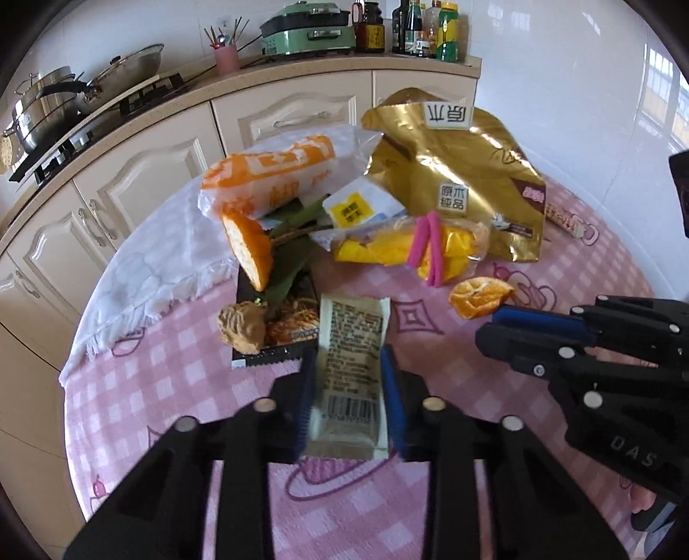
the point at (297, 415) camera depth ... 7 centimetres
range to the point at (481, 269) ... 16 centimetres
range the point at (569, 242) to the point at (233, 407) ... 28 centimetres
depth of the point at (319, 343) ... 12 centimetres
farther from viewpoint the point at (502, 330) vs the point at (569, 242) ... The point at (569, 242)
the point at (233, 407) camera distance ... 11 centimetres
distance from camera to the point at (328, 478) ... 9 centimetres
